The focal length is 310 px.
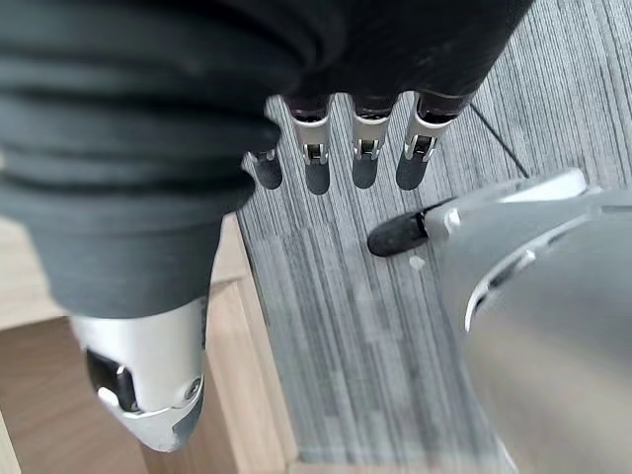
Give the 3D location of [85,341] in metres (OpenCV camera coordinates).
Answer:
(-0.043, 0.018, 0.063)

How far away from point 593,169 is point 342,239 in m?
0.422

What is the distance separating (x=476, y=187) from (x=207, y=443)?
737 mm

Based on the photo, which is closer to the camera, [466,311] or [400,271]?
[466,311]

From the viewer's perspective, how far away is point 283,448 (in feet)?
2.103

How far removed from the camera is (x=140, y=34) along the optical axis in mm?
40

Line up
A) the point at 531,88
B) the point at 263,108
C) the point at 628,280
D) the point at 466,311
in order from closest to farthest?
the point at 263,108, the point at 628,280, the point at 466,311, the point at 531,88

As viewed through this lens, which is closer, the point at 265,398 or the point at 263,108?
the point at 263,108

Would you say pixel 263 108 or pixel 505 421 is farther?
pixel 505 421

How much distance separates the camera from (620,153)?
0.487m

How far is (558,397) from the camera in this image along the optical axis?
0.099 meters

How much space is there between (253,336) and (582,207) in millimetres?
576

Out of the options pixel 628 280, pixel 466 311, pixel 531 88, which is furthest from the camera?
pixel 531 88

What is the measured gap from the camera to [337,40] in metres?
0.060

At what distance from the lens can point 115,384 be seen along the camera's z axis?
0.066 m

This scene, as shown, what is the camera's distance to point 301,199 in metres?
0.639

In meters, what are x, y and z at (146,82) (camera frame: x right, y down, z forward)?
(-0.021, -0.023, 0.043)

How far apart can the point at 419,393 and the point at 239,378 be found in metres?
0.359

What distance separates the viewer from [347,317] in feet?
2.083

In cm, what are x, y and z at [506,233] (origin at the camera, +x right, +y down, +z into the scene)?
(10.3, -0.9, 15.7)

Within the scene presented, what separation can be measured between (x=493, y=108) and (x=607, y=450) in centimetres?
58.8

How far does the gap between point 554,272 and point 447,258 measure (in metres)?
0.102

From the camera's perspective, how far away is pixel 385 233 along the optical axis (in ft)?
1.903
